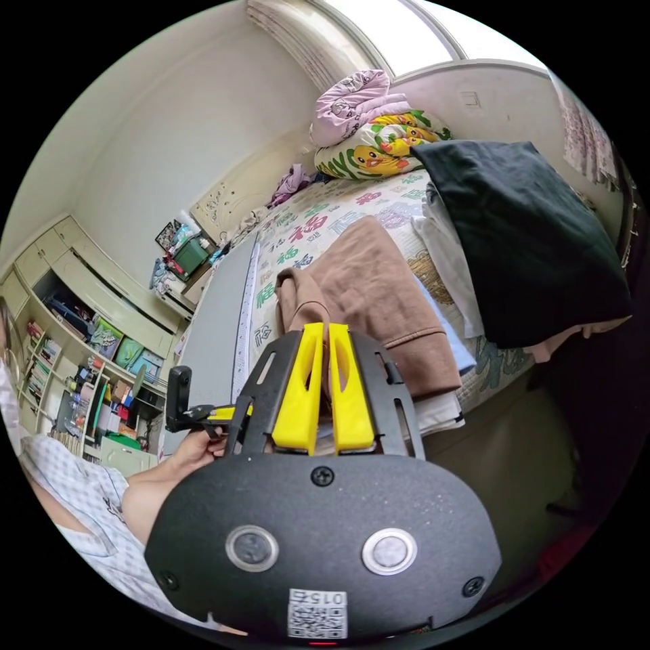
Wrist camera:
From the viewpoint of this photo, the surface at (x=376, y=205) is 56.5 centimeters away.
The camera sees the surface at (x=244, y=365) at a depth of 46.7 centimeters.
The camera depth at the surface at (x=459, y=322) is 24.2 centimeters.
The surface at (x=452, y=275) appears at a camera distance of 27.0 centimeters.
Measured from the camera, the surface at (x=241, y=355) is 49.1 centimeters away.
The surface at (x=194, y=367) has a depth from the camera of 60.5 centimeters.
In camera coordinates, the surface at (x=466, y=318) has a depth of 23.5 centimeters.
The actual distance between the surface at (x=459, y=322) and the surface at (x=376, y=205) is close to 53.3 centimeters.
